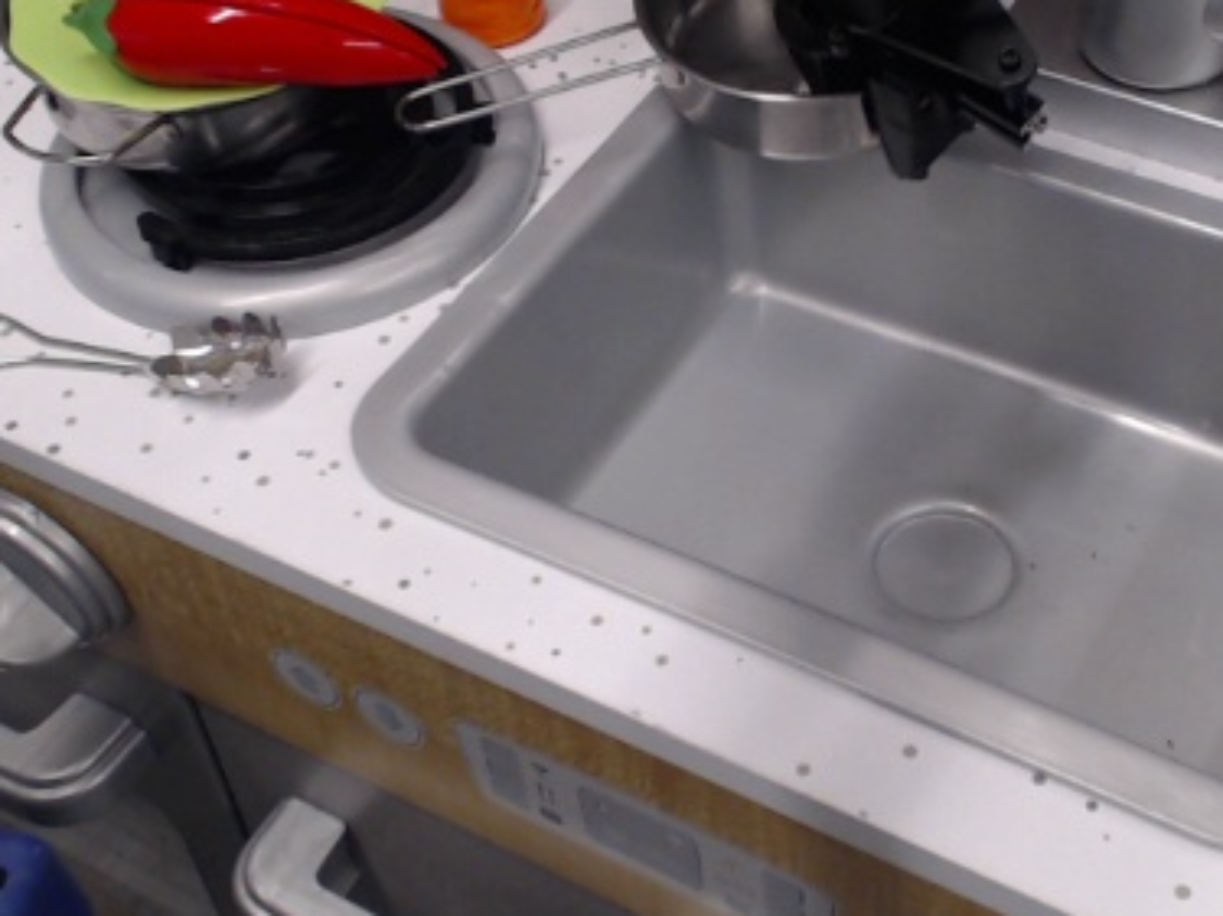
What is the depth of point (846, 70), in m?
0.54
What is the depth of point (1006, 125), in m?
0.49
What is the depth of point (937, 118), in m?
0.51
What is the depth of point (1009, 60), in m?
0.48
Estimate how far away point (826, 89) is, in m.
0.54
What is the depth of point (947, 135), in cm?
53.9
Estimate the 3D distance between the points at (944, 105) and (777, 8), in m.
0.05
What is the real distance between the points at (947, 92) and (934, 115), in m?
0.007
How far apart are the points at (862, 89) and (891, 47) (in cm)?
4.5
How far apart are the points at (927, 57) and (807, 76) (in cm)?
5.2
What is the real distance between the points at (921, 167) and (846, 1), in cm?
6.1
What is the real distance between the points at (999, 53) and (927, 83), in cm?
2.4
